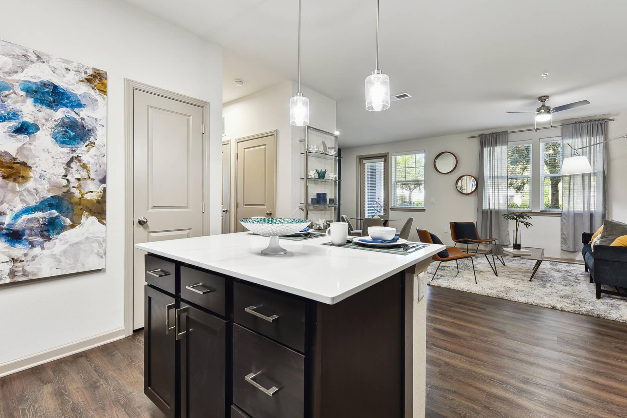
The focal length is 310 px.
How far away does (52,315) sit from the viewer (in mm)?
2274

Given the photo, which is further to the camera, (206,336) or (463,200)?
(463,200)

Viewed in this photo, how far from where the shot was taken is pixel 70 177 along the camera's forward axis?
224 cm

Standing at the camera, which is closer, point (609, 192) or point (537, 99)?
point (537, 99)

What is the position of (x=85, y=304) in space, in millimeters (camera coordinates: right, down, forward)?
(-1681, 693, 2414)

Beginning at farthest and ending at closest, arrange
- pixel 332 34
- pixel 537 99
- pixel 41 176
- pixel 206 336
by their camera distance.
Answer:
pixel 537 99 → pixel 332 34 → pixel 41 176 → pixel 206 336

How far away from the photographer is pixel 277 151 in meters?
4.06

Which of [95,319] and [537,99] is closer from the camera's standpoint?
[95,319]

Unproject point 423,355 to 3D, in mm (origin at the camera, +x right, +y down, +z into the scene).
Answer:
(511, 667, 1457)

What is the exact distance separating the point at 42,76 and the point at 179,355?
2064 millimetres

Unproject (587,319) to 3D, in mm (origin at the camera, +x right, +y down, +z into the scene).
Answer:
(2630, 1045, 2940)

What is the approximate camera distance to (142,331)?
9.02 feet

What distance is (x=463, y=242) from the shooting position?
17.1 feet

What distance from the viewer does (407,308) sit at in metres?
1.35

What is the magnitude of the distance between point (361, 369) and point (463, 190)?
6.62 metres

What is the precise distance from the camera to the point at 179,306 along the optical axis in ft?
4.77

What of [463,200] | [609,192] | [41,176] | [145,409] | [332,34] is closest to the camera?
[145,409]

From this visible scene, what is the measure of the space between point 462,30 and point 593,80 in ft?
7.79

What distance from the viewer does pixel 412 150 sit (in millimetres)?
7584

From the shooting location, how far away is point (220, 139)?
321cm

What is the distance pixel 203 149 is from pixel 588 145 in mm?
6287

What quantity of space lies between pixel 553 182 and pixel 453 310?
4.38m

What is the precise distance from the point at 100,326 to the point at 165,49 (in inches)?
93.1
